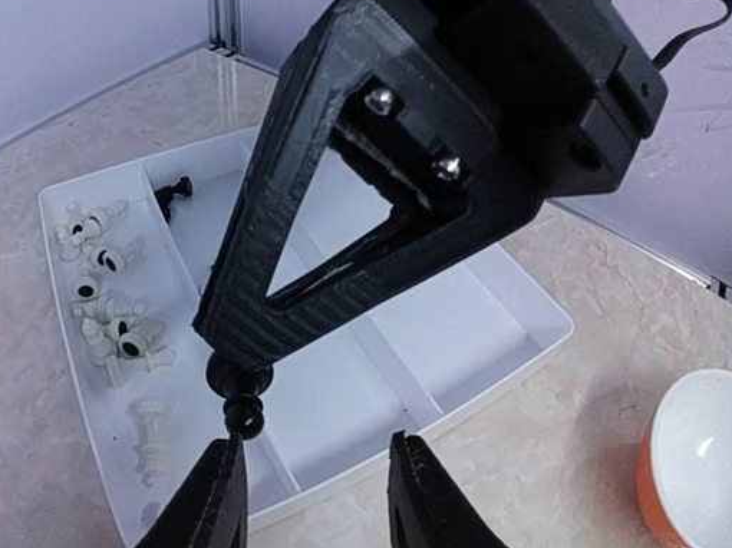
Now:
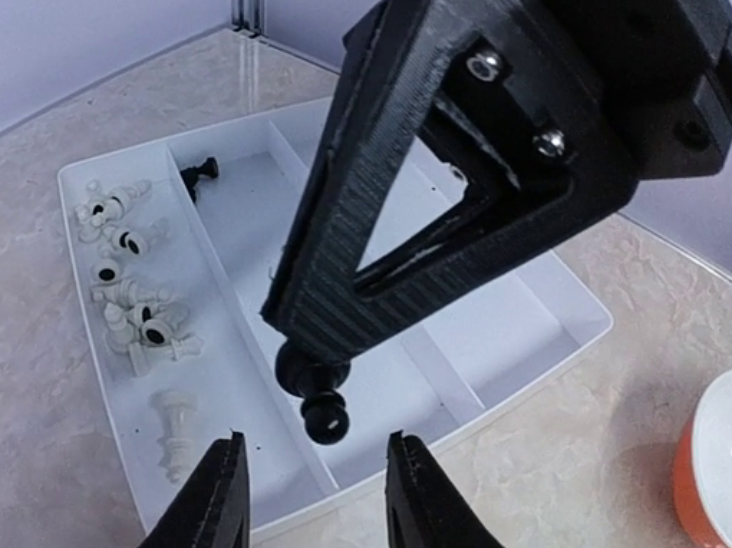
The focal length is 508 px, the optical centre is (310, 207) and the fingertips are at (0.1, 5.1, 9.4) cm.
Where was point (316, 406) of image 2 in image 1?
[235, 405]
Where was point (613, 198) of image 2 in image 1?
[517, 216]
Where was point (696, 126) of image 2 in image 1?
[588, 147]
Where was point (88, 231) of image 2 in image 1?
[68, 250]
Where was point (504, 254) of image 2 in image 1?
[406, 271]
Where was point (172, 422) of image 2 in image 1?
[147, 429]
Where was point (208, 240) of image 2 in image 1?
[180, 257]
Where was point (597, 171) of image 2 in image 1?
[496, 192]
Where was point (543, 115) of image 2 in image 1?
[437, 144]
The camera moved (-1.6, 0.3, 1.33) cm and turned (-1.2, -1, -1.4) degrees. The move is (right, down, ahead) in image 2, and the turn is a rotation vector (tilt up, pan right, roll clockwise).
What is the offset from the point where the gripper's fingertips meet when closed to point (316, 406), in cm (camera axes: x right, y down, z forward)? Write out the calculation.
Same point in image 1: (235, 405)
Lens distortion: too large to triangulate
Estimated depth ≈ 8.8 cm
Right of the camera = (x - centre x) * depth / focal length = (316 - 310) * 8.8 / 508 = 0.1 cm
Down from the camera = (y - centre y) * depth / focal length = (406 - 207) * 8.8 / 508 = 3.4 cm
Offset = (right, down, depth) - fingertips = (0.1, 3.4, 8.8) - (0.1, 5.1, 9.4) = (0.0, -1.7, -0.6) cm
Between the fingers? maybe
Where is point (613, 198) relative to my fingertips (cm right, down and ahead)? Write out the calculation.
Same point in image 1: (517, 216)
Lens distortion: too large to triangulate
Estimated depth ≈ 9.4 cm
Right of the camera ≈ 6.4 cm
Down from the camera ≈ -0.2 cm
Offset = (right, down, depth) - fingertips = (6.4, -0.2, 9.4) - (0.1, 5.1, 9.4) = (6.3, -5.3, 0.0) cm
Between the fingers? no
